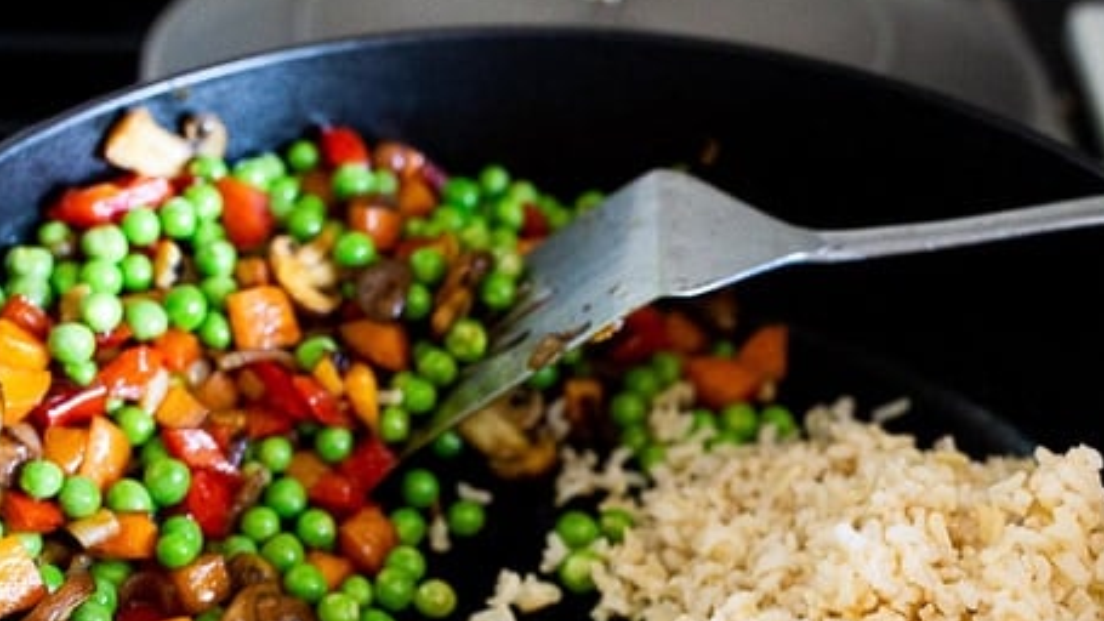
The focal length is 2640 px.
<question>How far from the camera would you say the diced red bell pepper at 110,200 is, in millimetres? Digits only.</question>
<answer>554</answer>
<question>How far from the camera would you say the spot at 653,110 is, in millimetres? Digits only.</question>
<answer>594</answer>
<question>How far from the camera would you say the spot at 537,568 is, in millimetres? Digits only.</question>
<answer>561</answer>
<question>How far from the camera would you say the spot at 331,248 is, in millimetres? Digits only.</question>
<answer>585</answer>
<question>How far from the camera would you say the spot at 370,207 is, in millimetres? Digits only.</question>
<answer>582</answer>
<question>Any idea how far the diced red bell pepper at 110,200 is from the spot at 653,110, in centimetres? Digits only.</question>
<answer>12.5</answer>
